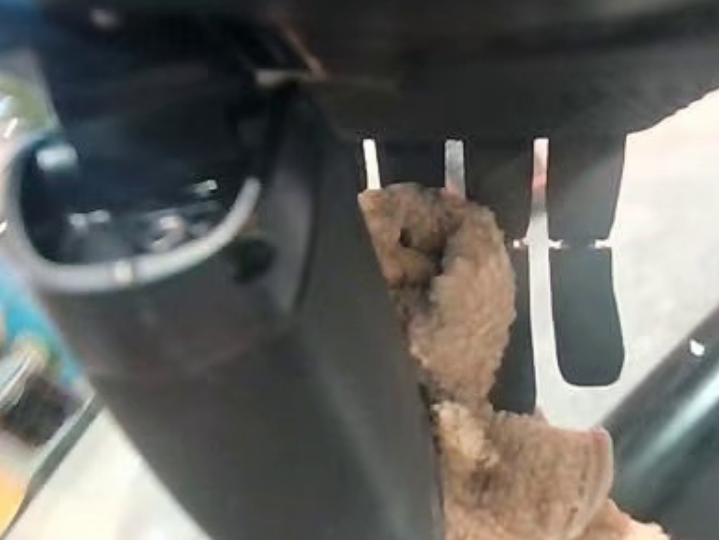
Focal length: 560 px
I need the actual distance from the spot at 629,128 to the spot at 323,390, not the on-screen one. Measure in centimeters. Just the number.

5

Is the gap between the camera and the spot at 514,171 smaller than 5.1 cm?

no

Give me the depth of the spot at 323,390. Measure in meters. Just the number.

0.06

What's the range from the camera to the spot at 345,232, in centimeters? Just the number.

6

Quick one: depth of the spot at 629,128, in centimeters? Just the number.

7

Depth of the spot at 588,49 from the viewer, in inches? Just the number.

2

